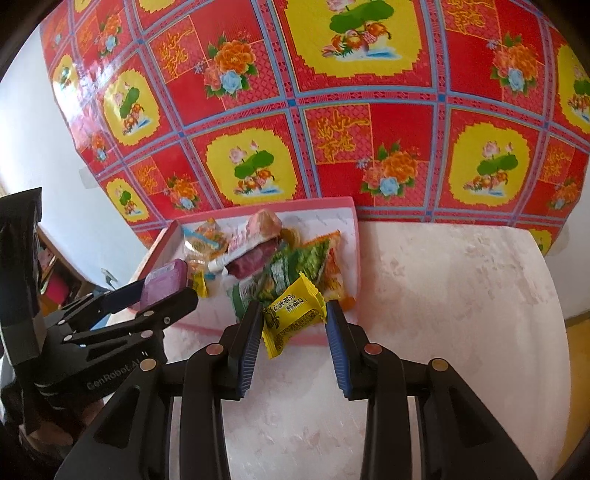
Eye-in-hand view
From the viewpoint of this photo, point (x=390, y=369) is 6.4 cm away.
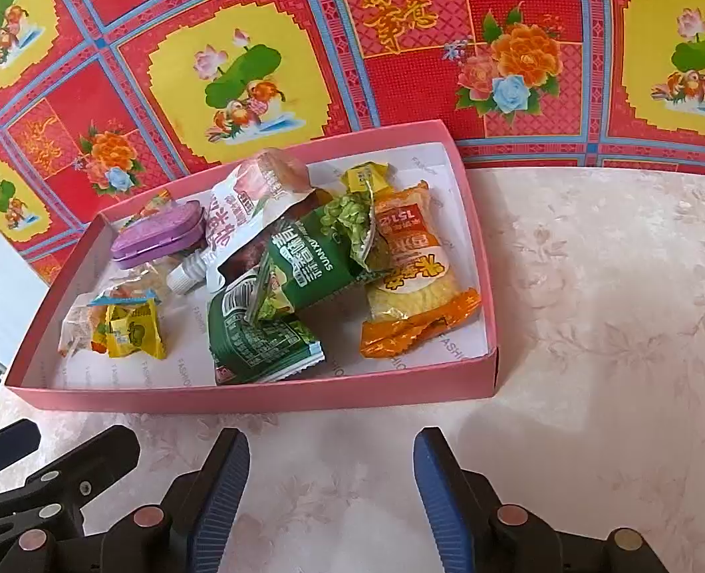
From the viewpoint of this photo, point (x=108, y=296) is 21.3 cm away.
